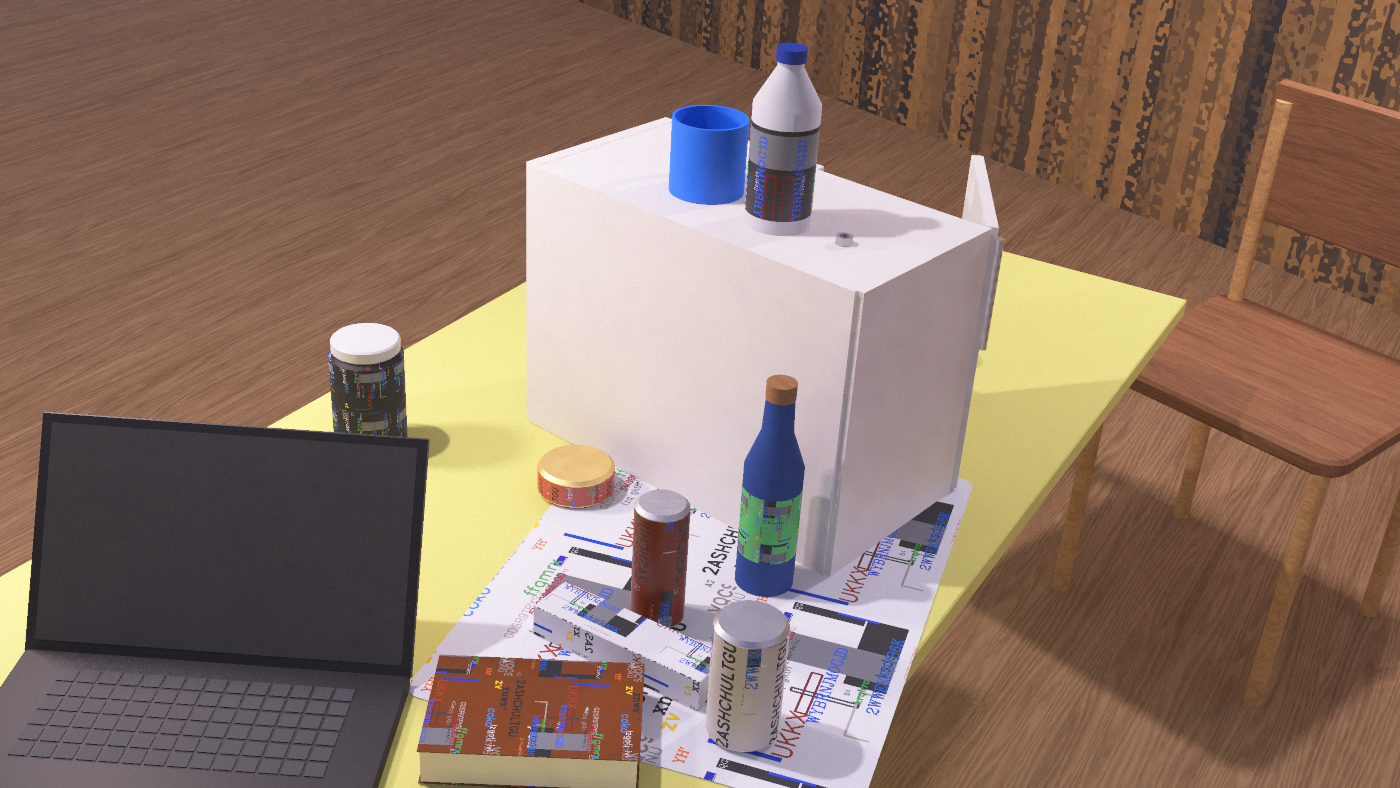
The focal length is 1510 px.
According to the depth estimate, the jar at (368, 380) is 1.65 meters from the camera.
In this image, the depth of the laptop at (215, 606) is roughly 1.37 meters.
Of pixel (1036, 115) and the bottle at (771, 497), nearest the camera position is the bottle at (771, 497).
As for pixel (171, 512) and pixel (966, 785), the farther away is pixel (966, 785).
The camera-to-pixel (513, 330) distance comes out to 2.01 meters.
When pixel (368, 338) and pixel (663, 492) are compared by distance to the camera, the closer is pixel (663, 492).
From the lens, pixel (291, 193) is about 4.04 meters away.
